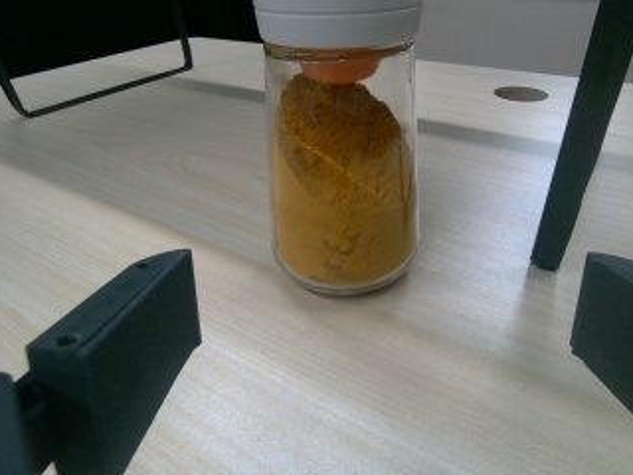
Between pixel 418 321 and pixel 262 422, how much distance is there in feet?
0.227

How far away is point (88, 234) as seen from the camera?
0.233m

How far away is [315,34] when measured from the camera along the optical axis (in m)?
0.132

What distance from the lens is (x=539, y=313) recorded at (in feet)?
0.543

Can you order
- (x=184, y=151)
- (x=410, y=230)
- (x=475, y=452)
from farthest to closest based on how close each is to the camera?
(x=184, y=151)
(x=410, y=230)
(x=475, y=452)

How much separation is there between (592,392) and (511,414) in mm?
30

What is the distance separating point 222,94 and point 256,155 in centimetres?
14.6

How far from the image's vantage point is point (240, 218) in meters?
0.235

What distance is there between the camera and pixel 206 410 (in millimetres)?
144

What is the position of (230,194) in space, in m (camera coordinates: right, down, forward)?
(-0.050, -0.025, 0.256)

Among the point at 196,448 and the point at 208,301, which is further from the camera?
the point at 208,301

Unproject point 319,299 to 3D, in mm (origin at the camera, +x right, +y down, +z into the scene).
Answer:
(2, 26, 181)

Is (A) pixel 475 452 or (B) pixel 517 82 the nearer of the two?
(A) pixel 475 452

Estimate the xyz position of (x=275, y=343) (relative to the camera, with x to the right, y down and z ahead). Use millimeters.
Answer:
(-15, 40, 164)

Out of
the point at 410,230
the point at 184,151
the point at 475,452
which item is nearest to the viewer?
the point at 475,452

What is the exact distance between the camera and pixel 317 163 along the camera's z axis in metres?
0.155

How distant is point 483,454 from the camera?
12.4 cm

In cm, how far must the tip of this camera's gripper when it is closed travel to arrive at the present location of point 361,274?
6.1

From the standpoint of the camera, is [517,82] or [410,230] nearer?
[410,230]

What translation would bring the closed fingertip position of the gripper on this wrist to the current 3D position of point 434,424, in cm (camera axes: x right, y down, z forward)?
(2.1, 5.2, 2.1)

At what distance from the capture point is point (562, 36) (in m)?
1.236

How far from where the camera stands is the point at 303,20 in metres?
0.130

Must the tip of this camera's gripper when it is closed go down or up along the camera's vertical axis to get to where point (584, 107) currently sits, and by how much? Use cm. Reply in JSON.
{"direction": "up", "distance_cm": 5.3}

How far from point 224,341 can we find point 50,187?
188 millimetres

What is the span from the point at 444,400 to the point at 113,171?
25.4 cm

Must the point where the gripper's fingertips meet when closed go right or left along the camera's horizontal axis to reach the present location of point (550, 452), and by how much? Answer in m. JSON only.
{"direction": "right", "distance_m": 0.053}

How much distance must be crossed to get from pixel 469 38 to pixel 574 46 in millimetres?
325
